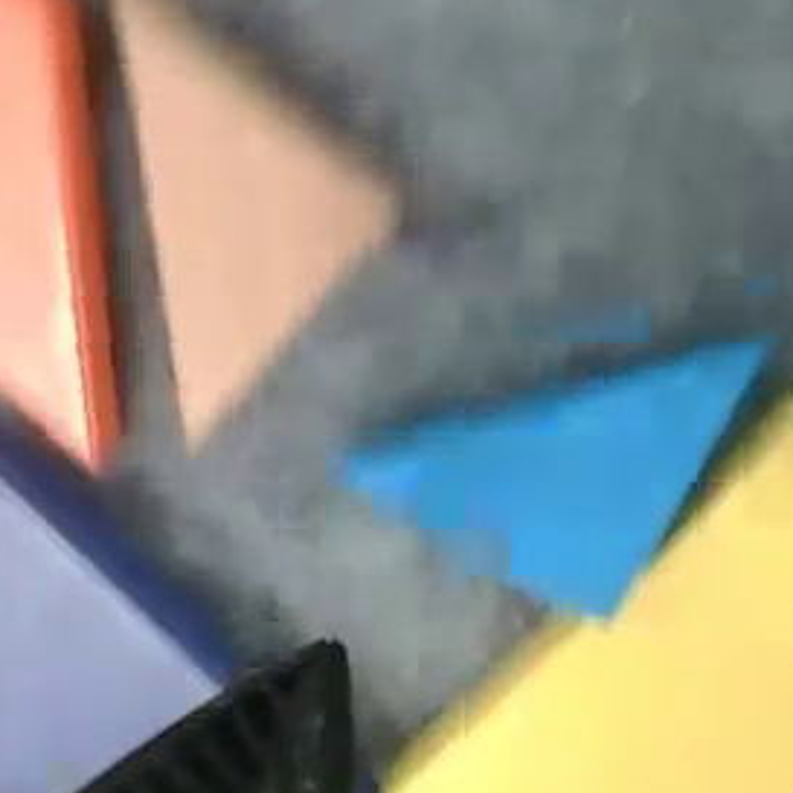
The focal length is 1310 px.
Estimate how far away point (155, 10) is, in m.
0.126
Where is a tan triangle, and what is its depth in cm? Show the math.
Pixel: (230, 193)
Endpoints: (147, 206), (377, 168)
Span in pixels = sqrt((377 - 147)^2 + (206 - 168)^2) = 233 px
True span: about 2.3 cm
Depth = focal length * true span / span in pixels = 1310 * 2.3 / 233 = 12.9 cm
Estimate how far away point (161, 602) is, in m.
0.151
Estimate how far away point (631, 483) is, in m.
0.137
